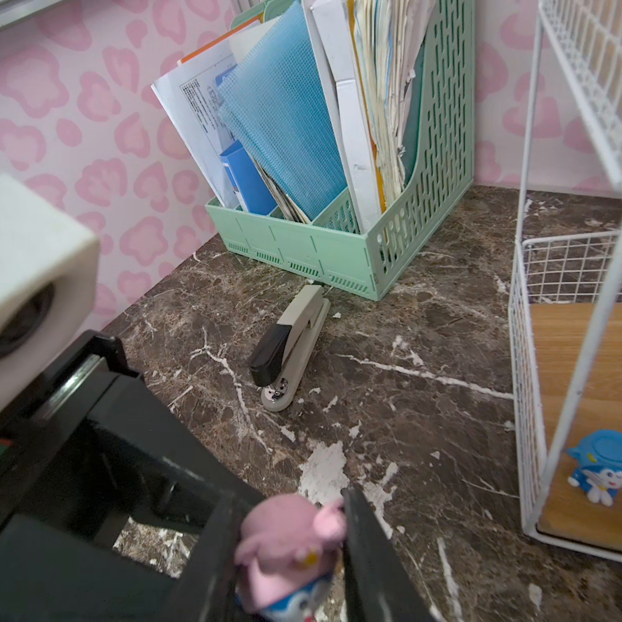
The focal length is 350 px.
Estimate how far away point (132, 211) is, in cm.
63.0
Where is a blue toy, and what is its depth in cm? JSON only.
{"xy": [609, 456], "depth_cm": 20.2}
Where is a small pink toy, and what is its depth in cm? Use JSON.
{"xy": [291, 534], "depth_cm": 8.5}
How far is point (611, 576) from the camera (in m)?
0.21
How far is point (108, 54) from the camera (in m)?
0.54
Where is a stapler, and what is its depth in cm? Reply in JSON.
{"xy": [280, 355], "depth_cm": 35.5}
